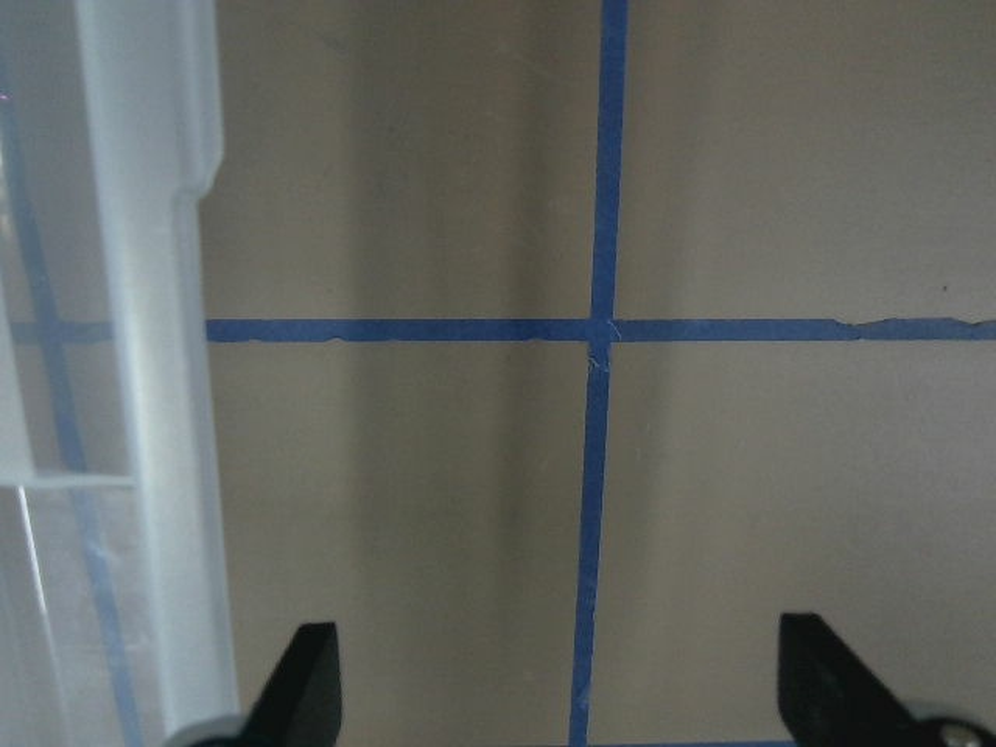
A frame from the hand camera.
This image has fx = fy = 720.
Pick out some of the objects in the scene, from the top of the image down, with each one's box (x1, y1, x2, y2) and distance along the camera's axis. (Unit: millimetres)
1. blue tape: [568, 0, 627, 747], 279 mm
2. blue tape: [615, 317, 996, 342], 323 mm
3. blue tape: [207, 319, 590, 342], 316 mm

